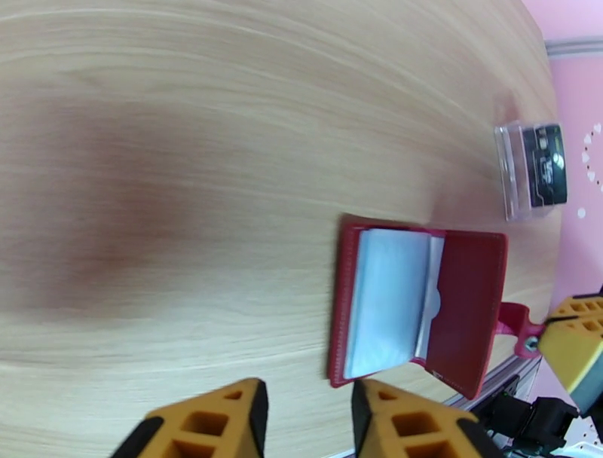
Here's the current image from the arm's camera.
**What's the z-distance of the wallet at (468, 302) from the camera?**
Maybe 18.4 cm.

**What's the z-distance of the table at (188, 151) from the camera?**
Maybe 13.4 cm.

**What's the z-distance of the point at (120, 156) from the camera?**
Maybe 11.8 cm.

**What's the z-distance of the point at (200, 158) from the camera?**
Maybe 13.8 cm.

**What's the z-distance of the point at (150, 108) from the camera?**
Maybe 12.2 cm.

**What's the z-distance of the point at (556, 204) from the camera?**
Maybe 27.9 cm.

